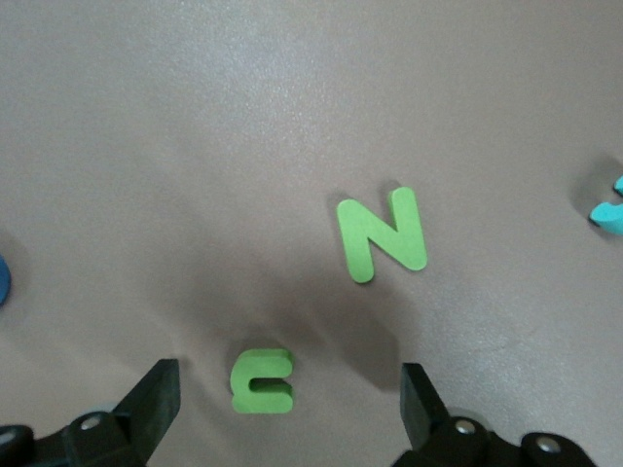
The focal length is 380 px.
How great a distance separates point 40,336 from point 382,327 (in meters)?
0.138

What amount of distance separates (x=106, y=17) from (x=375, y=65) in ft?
0.334

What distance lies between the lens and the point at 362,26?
0.140 meters

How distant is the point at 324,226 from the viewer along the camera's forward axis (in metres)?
0.147

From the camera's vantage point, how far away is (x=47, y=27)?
13.9cm

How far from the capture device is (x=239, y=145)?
0.144 m

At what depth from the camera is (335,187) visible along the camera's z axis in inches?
5.73

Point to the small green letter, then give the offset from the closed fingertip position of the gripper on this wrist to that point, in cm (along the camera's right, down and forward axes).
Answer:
[260,379], offset (-1.2, -0.5, -1.2)

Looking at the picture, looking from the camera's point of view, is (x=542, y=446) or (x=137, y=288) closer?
(x=542, y=446)

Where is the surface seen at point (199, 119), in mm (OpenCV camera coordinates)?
(-44, -45, 143)

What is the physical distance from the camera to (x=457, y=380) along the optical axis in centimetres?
15.3

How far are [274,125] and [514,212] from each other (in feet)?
0.325

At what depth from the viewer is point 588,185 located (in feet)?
0.478

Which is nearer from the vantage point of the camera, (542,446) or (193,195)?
(542,446)

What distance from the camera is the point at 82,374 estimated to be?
0.152 m

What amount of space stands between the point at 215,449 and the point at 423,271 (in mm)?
113

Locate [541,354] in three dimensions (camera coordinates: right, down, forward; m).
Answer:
(0.092, 0.048, 0.152)
